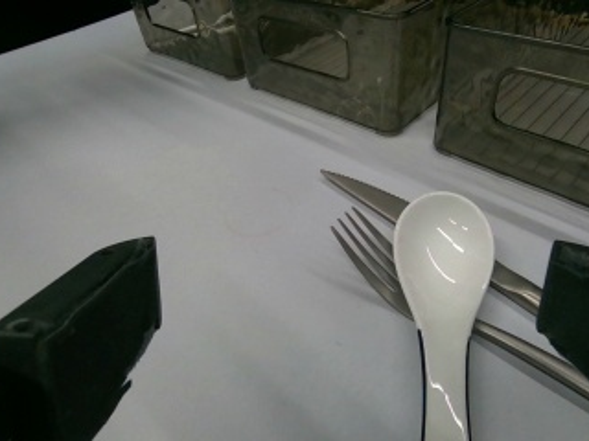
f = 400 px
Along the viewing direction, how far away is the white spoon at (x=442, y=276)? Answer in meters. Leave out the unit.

0.161

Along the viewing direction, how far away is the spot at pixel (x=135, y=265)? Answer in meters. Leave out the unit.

0.080

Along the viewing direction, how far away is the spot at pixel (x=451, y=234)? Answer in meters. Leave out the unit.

0.170

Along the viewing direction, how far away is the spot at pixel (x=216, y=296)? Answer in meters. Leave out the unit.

0.191

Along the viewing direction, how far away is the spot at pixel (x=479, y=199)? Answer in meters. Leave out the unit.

0.206

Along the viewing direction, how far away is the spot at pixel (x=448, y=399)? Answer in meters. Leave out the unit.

0.132

